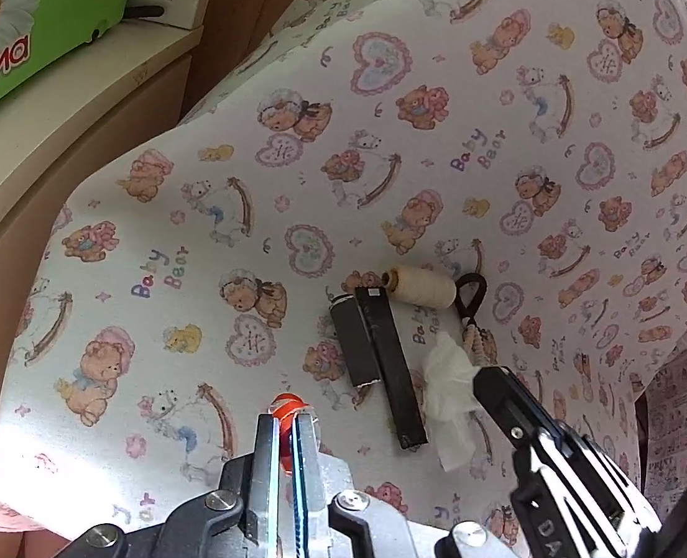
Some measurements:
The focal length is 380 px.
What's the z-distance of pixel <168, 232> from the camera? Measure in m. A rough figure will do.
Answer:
Roughly 0.20 m.
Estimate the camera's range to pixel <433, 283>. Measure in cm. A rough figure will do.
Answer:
25 cm or so.
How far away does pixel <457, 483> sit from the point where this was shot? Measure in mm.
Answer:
Close to 198 mm.
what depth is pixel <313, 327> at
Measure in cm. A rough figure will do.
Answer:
Around 21 cm.
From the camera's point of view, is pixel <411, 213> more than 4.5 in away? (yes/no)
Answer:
yes
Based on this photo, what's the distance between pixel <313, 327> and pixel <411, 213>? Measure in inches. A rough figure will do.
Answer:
That's roughly 4 in.
